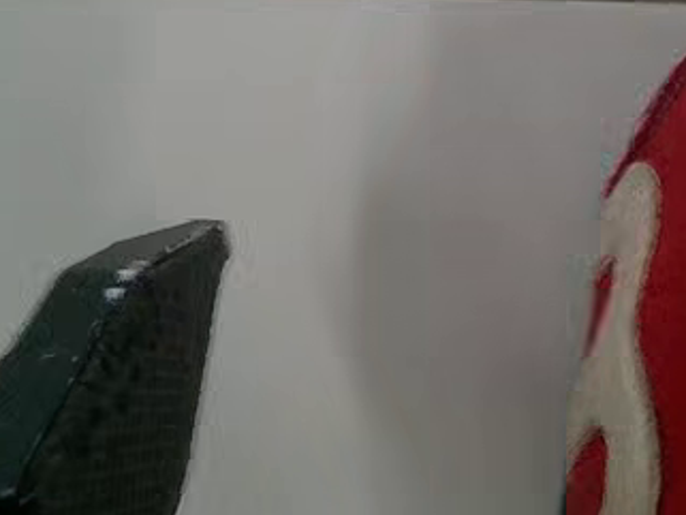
Looking through the camera, the spot at (509, 498) is about 10.7cm away.
From the lens, the spot at (565, 30) is about 12.5cm away.
The spot at (189, 157) lies at roughly 12.2cm from the camera.
From the viewpoint of this photo, the spot at (366, 445) is 10.9cm away.
